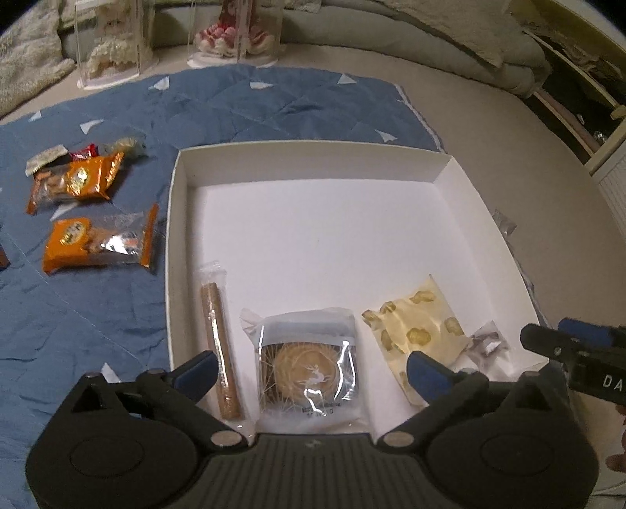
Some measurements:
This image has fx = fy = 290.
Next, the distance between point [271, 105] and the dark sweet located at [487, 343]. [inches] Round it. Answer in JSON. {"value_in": 16}
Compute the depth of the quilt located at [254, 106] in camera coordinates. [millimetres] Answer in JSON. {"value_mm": 357}
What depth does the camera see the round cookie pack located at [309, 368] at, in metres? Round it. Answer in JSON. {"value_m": 0.19}
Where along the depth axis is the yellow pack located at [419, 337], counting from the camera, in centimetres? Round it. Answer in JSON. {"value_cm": 23}
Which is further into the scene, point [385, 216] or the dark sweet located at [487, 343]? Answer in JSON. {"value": "point [385, 216]"}
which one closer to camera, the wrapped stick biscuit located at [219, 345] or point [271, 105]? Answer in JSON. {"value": "wrapped stick biscuit located at [219, 345]"}
